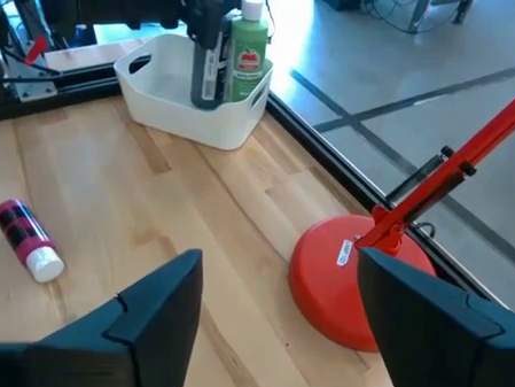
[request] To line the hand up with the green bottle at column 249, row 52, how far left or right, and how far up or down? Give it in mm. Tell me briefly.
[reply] Roughly 17 millimeters left and 69 millimeters up.
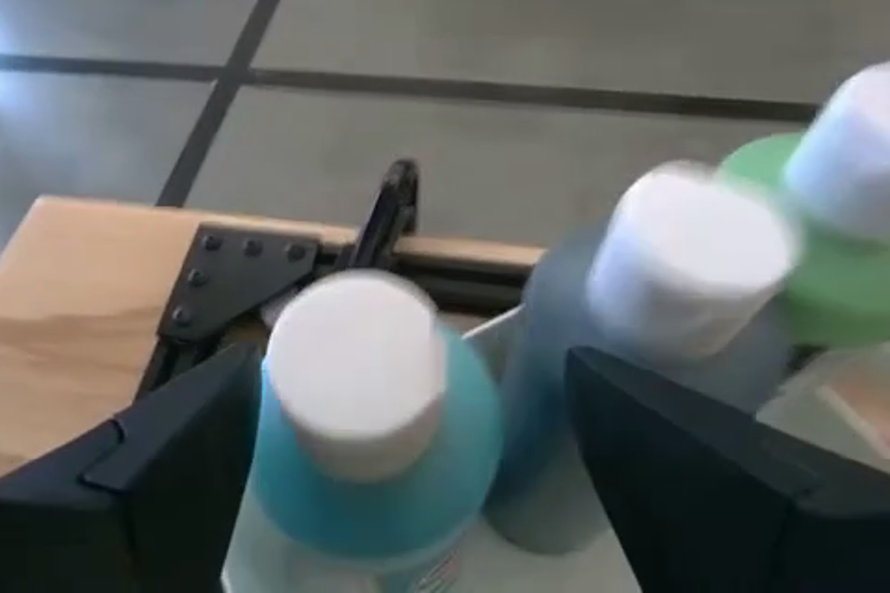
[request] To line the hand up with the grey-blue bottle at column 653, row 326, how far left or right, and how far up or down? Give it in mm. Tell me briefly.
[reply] Roughly 38 millimeters right and 12 millimeters up.
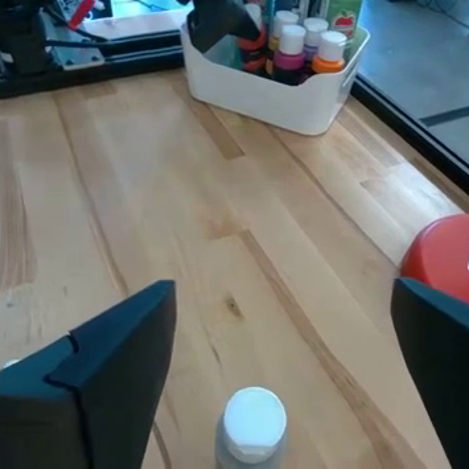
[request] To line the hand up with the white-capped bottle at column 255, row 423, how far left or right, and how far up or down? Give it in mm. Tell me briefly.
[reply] Roughly 10 millimeters left and 84 millimeters down.
